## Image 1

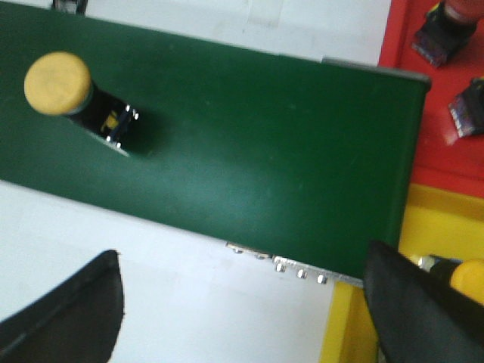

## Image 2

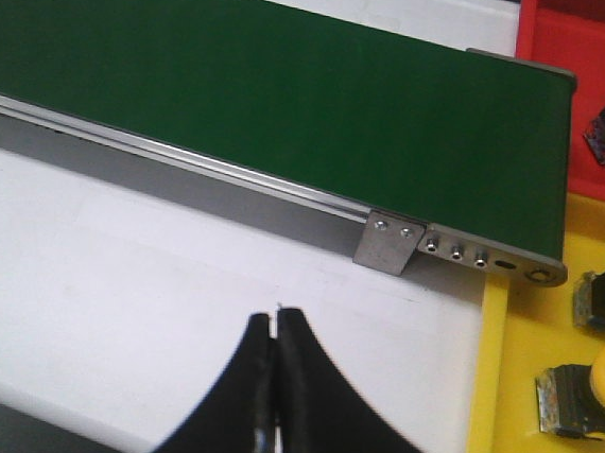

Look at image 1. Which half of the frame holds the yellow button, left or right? left
